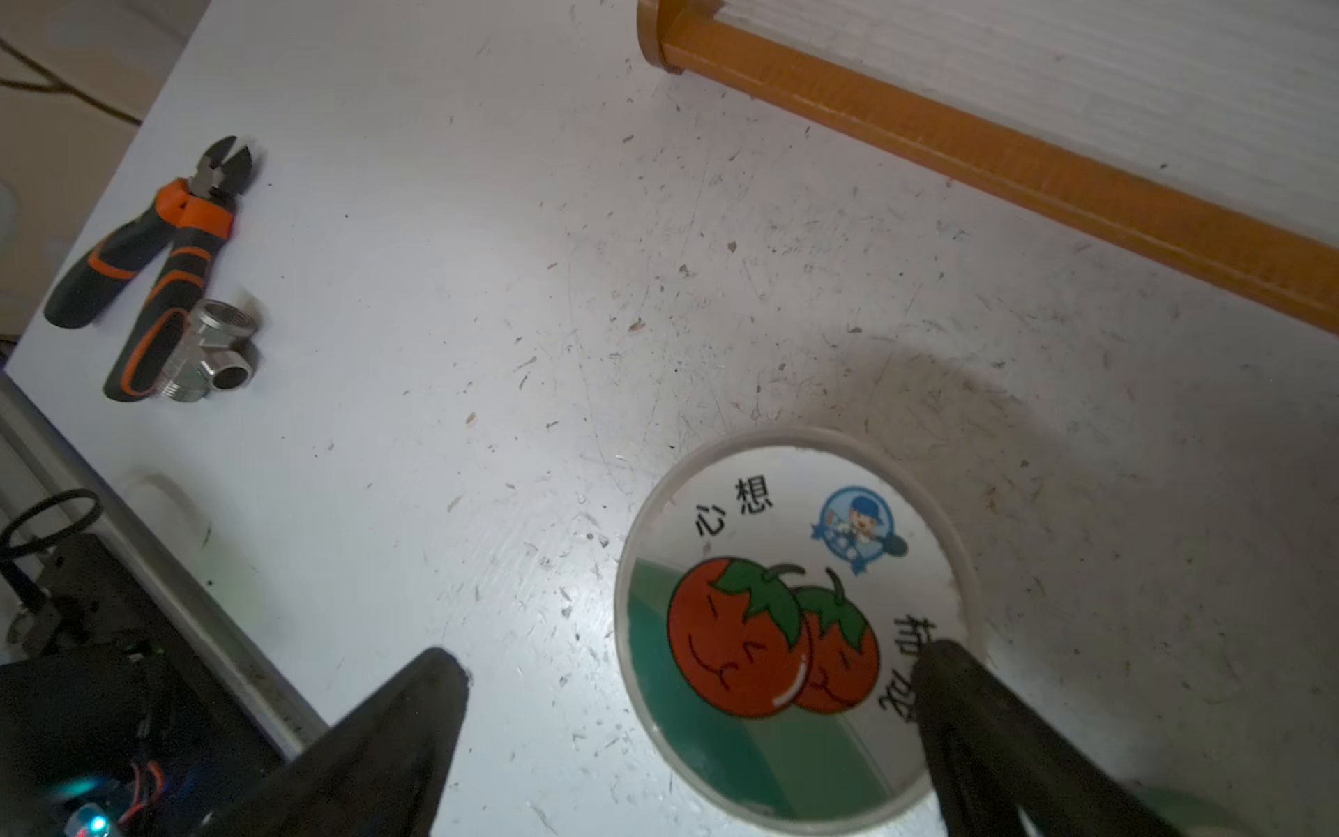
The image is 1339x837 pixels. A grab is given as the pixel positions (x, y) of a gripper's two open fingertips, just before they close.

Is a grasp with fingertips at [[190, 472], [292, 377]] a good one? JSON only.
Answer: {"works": false, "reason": "misses"}

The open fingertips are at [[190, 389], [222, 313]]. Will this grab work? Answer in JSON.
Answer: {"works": false, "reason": "too_narrow"}

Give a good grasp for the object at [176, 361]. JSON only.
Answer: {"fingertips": [[166, 402], [265, 313]]}

